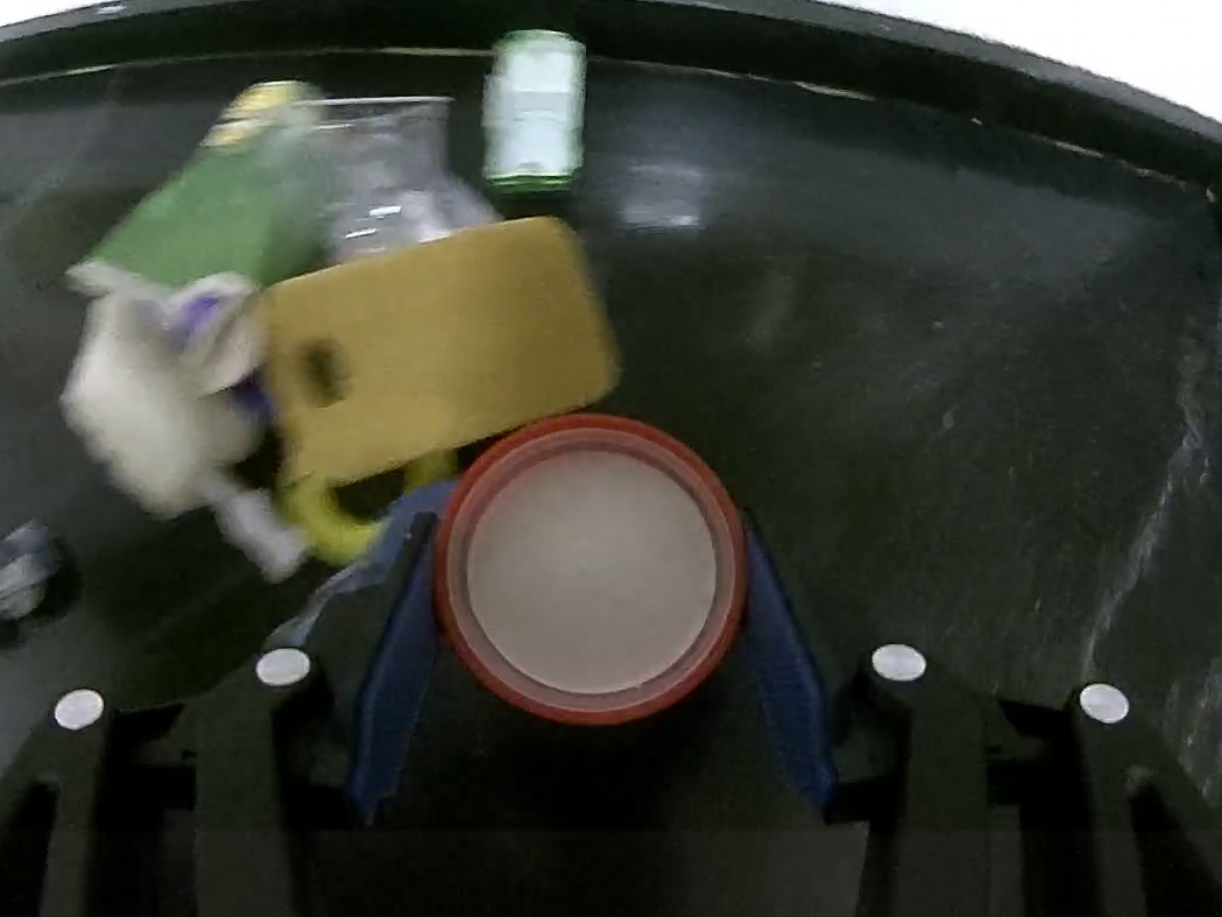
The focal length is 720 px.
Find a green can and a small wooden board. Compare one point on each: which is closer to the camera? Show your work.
Green can: at (534, 128), depth ≈ 27.8 cm
Small wooden board: at (438, 338), depth ≈ 21.3 cm
Depths: 21.3 < 27.8
Closer to the camera: small wooden board
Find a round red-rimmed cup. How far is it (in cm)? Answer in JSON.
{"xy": [590, 571], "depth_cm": 11.0}
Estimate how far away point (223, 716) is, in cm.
6.6
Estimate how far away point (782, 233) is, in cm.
28.4
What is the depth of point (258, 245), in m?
0.21
